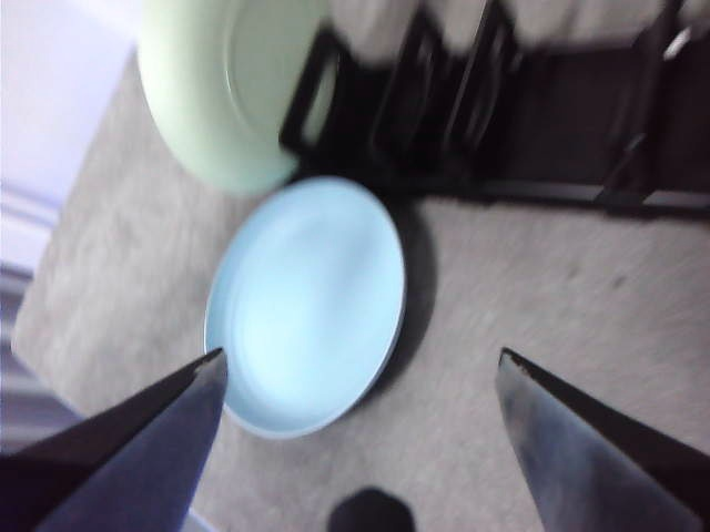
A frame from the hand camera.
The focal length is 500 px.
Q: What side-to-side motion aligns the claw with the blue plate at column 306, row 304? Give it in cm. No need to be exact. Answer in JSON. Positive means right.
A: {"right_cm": -5}
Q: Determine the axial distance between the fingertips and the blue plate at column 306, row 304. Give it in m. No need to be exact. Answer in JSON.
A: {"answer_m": 0.25}
